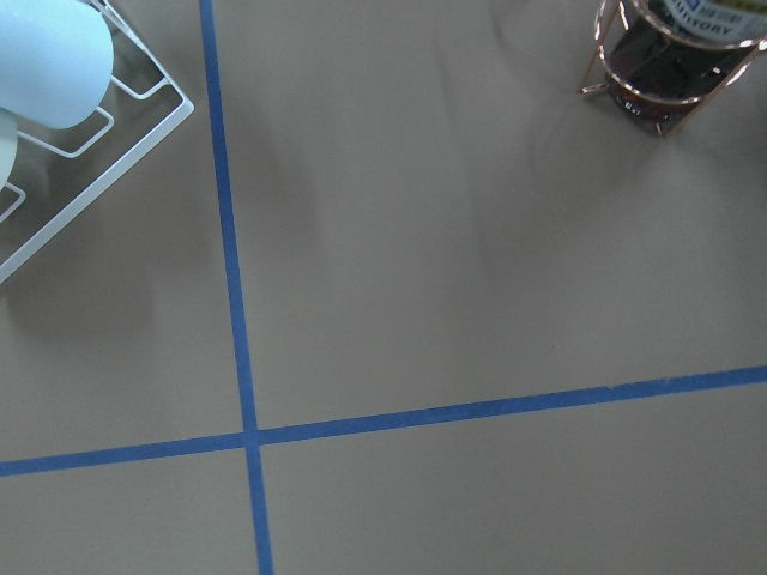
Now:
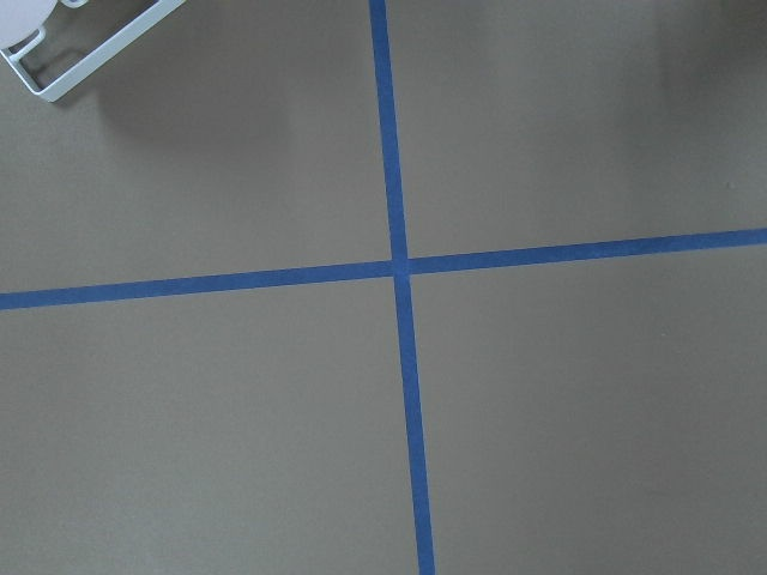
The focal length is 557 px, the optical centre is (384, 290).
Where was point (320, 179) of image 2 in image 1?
[181, 361]
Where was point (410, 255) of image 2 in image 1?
[259, 427]
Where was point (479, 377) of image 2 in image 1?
[326, 543]
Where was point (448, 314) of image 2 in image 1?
[295, 482]
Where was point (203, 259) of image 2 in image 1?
[85, 436]
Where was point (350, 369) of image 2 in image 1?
[209, 536]
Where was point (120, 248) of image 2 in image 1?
[21, 429]
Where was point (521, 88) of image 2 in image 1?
[351, 269]
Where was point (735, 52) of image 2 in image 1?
[548, 220]
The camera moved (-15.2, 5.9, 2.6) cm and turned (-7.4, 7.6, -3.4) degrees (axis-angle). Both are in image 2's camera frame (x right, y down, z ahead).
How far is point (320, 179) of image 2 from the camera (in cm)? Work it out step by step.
In image 1: (181, 361)
Lens distortion: small
Without the rotation = (181, 361) rotated by (7.4, -7.6, 3.4) degrees = (92, 276)
Parallax in x = 92 - 320 = -228 px
Pixels from centre = 92 - 384 = -292 px
Depth = (focal length × move right - pixels from centre × move ahead) / parallax = (557 × (-15.2) - (-292) × 2.6) / (-228) = (-8466.4 - (-759.2)) / (-228) = -7707.2 / (-228) = 33.8 cm
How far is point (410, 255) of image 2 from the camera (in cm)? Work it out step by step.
In image 1: (259, 427)
Lens distortion: small
Without the rotation = (259, 427) rotated by (7.4, -7.6, 3.4) degrees = (176, 347)
Parallax in x = 176 - 410 = -234 px
Pixels from centre = 176 - 384 = -208 px
Depth = (focal length × move right - pixels from centre × move ahead) / parallax = (557 × (-15.2) - (-208) × 2.6) / (-234) = (-8466.4 - (-540.8)) / (-234) = -7925.6 / (-234) = 33.9 cm
